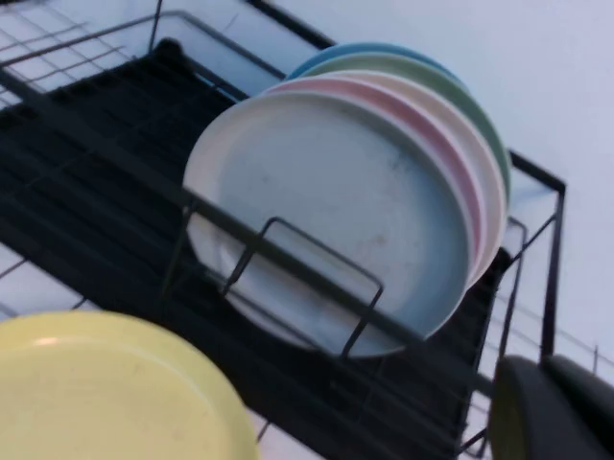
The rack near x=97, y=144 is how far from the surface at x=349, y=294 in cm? 16.1 cm
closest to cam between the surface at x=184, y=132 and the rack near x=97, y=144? The rack near x=97, y=144
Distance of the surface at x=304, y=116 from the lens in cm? 33.7 cm
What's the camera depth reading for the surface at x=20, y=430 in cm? 32.5 cm
